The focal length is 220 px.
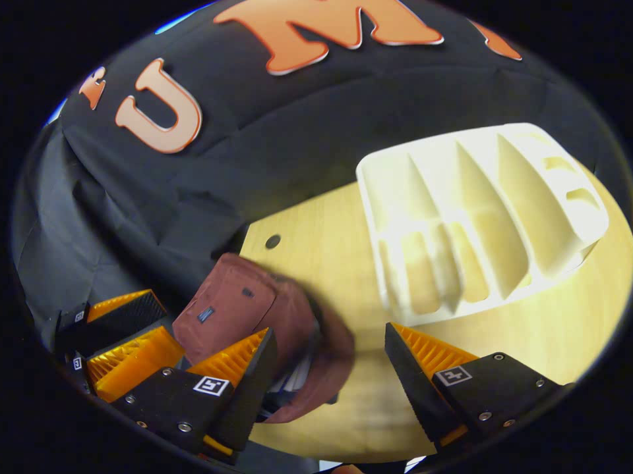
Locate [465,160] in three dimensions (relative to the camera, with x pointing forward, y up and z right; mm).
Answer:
(257, 140, 236)

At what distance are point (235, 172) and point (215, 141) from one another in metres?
0.12

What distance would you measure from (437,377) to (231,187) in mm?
648

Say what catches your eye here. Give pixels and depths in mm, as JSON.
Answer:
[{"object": "bookshelf", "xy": [477, 210], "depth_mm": 317}, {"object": "schoolbag", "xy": [240, 309], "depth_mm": 346}]

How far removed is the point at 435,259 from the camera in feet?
1.06

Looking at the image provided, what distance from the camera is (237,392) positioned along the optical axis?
0.07 metres

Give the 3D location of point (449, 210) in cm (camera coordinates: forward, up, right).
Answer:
(34.9, 5.9, 25.4)

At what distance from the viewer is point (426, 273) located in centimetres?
31.6

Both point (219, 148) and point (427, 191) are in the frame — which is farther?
point (219, 148)

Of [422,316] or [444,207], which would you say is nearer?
[422,316]

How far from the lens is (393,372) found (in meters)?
0.24

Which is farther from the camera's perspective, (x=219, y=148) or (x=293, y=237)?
(x=293, y=237)

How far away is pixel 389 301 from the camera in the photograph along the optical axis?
20.0 cm

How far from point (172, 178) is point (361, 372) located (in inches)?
29.20

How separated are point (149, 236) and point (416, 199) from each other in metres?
0.77

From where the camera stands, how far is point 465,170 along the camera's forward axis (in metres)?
0.27

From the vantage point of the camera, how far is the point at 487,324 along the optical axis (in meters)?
0.21

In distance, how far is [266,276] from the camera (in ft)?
1.18
